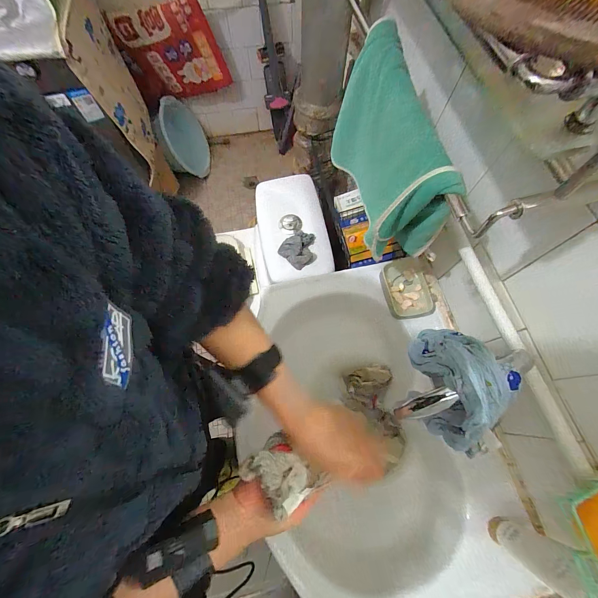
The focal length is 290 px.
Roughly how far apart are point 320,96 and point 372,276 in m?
0.543

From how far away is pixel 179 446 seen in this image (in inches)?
10.55

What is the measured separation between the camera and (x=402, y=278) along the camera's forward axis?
2.064ft

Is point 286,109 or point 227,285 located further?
point 286,109

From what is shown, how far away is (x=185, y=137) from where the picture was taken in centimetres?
167.9

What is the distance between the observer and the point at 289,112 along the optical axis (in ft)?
5.184

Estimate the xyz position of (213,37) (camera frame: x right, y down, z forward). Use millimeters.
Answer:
(-410, -1248, 1361)

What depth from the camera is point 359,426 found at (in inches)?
25.73

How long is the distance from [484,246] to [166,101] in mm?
1771

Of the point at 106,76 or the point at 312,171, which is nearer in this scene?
the point at 312,171

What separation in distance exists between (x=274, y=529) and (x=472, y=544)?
375 millimetres

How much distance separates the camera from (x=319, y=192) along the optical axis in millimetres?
1005

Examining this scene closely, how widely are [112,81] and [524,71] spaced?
5.332 ft

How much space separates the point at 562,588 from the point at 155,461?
49.5 cm

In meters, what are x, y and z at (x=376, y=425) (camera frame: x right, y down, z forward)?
(0.175, 0.286, 0.645)

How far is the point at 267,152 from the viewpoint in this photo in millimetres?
1830

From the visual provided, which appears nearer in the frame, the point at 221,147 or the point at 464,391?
the point at 464,391

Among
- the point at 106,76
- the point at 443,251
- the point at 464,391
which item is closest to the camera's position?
the point at 464,391

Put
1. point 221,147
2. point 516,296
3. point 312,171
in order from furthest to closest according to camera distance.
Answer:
point 221,147 → point 312,171 → point 516,296

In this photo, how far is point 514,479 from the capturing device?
1.615 feet

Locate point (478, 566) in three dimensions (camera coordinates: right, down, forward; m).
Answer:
(0.287, 0.426, 0.455)

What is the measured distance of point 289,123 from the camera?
1.634m

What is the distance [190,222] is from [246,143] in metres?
1.846
